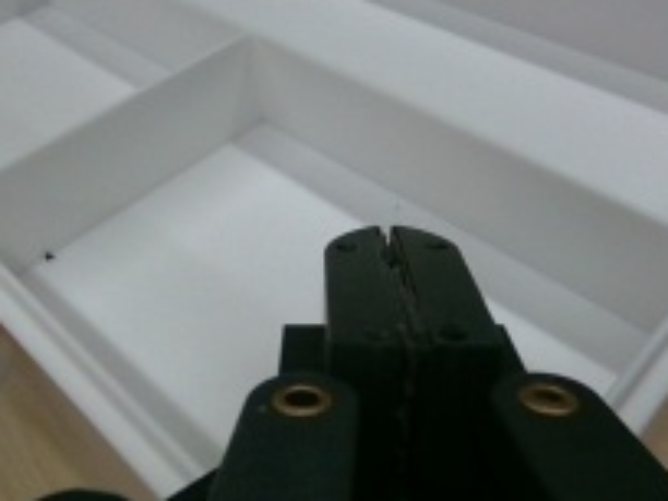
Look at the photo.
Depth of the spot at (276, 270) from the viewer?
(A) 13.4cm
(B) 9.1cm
(A) 13.4cm
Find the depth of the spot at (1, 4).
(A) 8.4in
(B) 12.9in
(A) 8.4in
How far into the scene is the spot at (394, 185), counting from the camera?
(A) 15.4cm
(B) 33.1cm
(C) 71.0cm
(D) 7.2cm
(A) 15.4cm
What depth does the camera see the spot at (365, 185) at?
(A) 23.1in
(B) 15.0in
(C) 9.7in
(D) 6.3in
(D) 6.3in
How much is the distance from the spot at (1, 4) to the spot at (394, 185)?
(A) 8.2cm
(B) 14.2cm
(B) 14.2cm
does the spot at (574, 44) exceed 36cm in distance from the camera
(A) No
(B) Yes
(A) No
